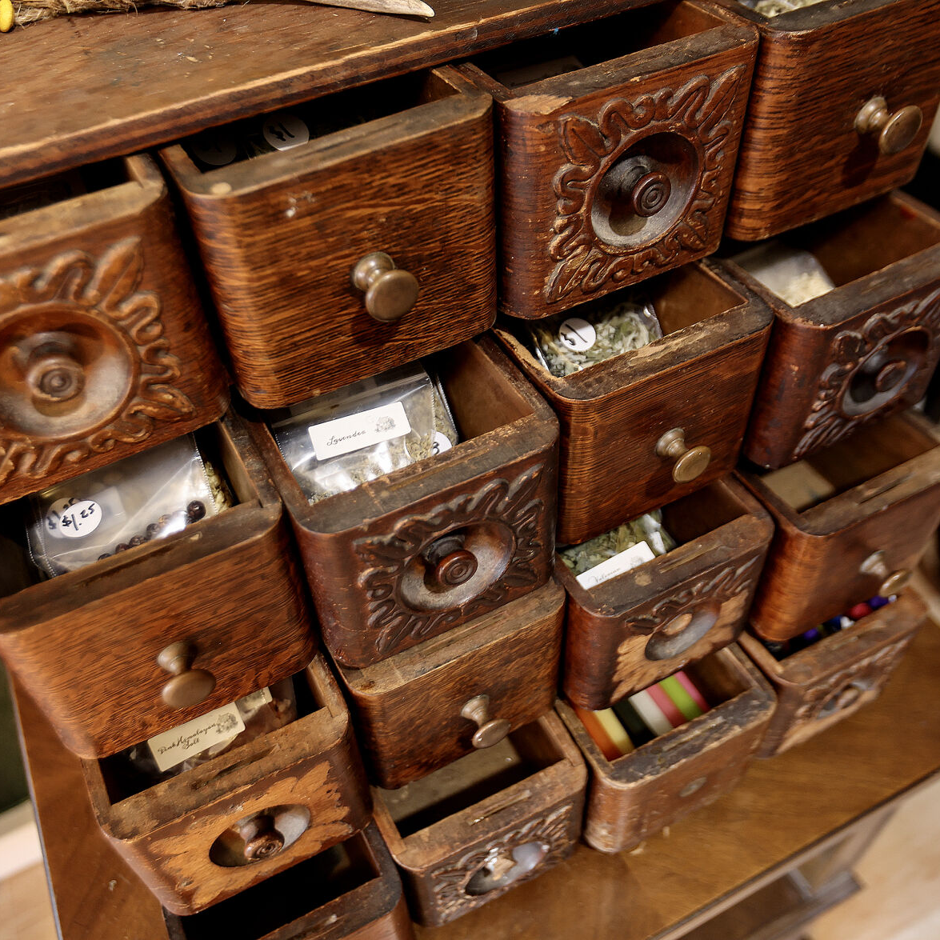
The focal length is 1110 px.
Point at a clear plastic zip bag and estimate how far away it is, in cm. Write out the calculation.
Pixel: (123, 507)
Edge pixels: (29, 542), (216, 472)
Size in the image = √((216 − 29)² + (542 − 472)²) = 200 px
True size ≈ 8.1 cm
Distance = focal length × true size / size in the image = 1110 × 8.1 / 200 = 45.0 cm
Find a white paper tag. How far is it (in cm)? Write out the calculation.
Pixel: (358, 430)
Edge pixels: (312, 443), (406, 415)
Size in the image = √((406 − 312)² + (443 − 415)²) = 98 px
True size ≈ 4.1 cm
Distance = focal length × true size / size in the image = 1110 × 4.1 / 98 = 46.4 cm
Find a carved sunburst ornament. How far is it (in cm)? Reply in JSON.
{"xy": [57, 359], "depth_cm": 35.4}
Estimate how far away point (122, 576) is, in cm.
39.0
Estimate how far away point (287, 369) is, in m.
0.39
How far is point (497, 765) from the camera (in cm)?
63.4
